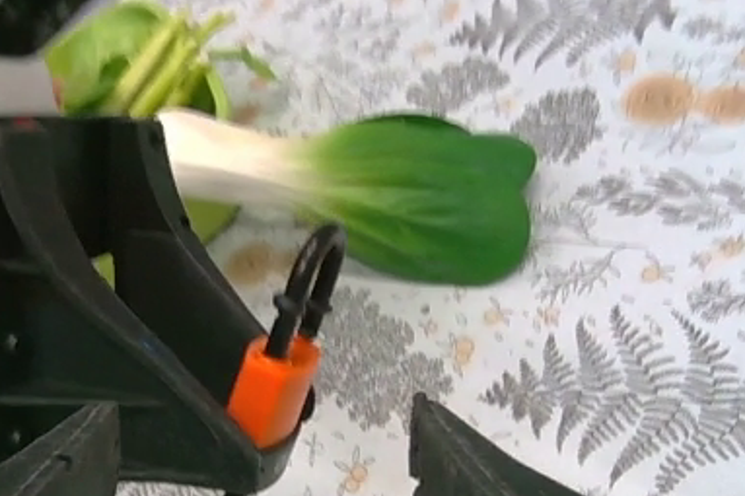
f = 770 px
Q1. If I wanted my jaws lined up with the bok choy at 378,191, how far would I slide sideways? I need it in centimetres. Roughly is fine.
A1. right by 6

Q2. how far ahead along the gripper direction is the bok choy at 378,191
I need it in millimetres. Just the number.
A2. 264

